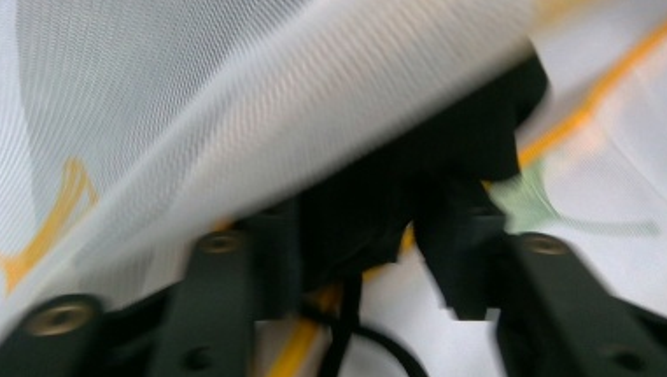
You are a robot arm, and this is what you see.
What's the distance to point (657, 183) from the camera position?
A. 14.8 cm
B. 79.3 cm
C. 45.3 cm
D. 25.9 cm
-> A
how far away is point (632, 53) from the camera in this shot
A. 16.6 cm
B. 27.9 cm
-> A
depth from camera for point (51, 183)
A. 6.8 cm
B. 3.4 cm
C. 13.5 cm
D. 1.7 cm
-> C
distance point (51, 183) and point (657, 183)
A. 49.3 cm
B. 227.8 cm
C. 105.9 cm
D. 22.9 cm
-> D
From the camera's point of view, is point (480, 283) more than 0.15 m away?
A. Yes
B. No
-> B
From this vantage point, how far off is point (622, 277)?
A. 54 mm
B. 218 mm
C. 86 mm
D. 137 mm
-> D
